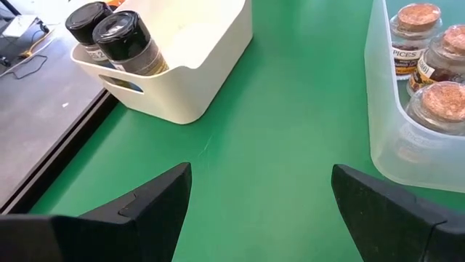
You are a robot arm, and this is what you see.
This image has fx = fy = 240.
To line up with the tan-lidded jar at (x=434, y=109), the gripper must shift right.
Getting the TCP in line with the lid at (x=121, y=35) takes 10.4 cm left and 6.6 cm up.
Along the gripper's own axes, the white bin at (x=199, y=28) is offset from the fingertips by 6.6 cm left, 8.4 cm up and 29.9 cm forward.
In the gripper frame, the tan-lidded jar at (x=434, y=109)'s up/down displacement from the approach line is 1.8 cm up.
